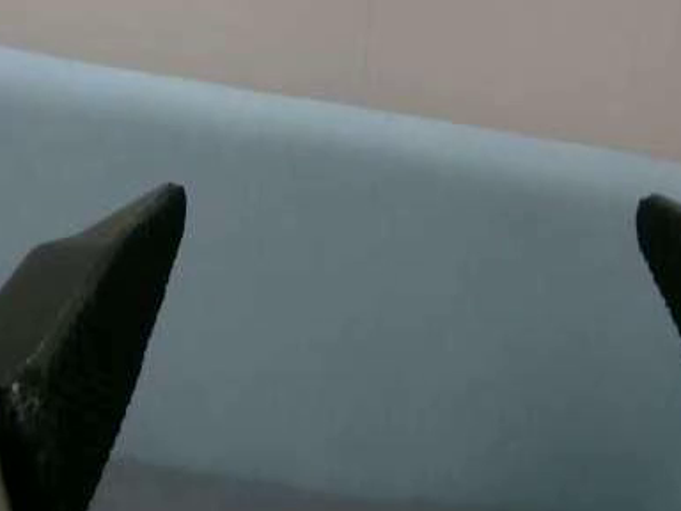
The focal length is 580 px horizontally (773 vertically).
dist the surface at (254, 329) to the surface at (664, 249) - 0.324 metres
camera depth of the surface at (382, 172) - 0.397 metres
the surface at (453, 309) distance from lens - 0.403 metres
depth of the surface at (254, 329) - 0.409 metres
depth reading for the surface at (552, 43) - 0.503 metres
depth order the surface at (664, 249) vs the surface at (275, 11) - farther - the surface at (275, 11)
